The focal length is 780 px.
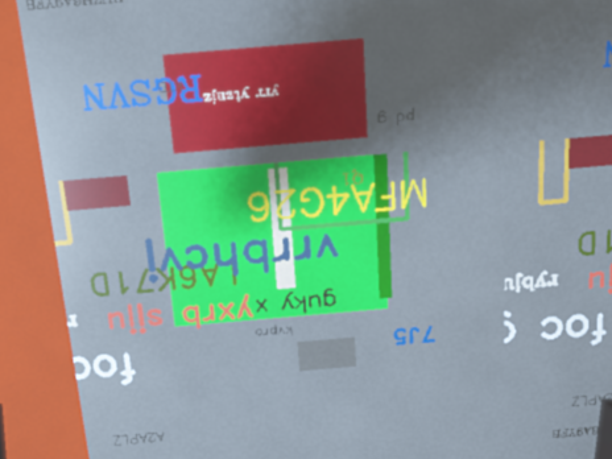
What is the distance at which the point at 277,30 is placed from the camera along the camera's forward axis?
149 millimetres

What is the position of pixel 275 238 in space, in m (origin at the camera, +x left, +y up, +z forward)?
(0.007, -0.002, 0.161)

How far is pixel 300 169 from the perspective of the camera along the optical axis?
0.516ft

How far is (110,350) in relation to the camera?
166 mm

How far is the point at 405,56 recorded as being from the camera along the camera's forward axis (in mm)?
152

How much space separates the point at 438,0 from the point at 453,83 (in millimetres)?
16

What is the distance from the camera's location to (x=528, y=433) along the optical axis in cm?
18.1

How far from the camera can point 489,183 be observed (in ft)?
0.531

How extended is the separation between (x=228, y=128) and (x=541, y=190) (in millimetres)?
66

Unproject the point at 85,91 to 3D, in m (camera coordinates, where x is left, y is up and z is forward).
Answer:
(0.043, 0.027, 0.149)

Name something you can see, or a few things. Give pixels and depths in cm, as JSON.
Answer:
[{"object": "book", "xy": [376, 182], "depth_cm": 16.0}]

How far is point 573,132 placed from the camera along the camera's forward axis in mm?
160

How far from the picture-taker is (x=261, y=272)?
0.536ft
